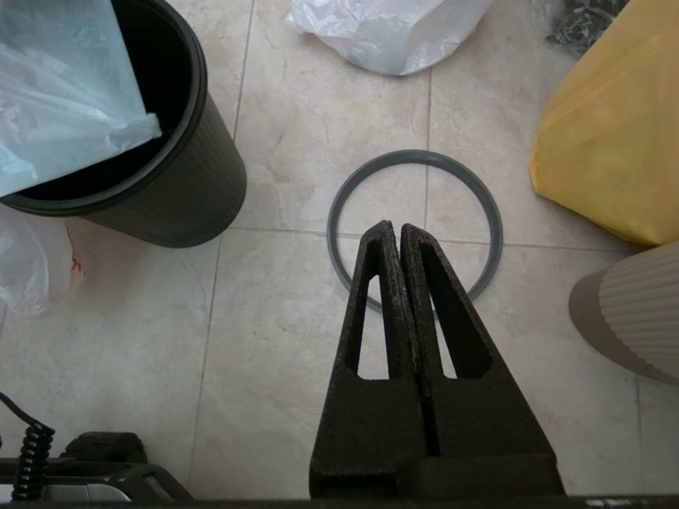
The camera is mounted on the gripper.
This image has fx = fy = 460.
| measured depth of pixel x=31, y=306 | 0.544 m |
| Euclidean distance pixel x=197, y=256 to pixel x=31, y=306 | 0.210 m |
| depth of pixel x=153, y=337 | 0.661 m |
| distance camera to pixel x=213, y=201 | 0.571 m |
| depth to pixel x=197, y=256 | 0.678 m |
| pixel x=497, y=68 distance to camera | 0.698 m |
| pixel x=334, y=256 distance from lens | 0.659 m |
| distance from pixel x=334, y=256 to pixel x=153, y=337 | 0.282 m |
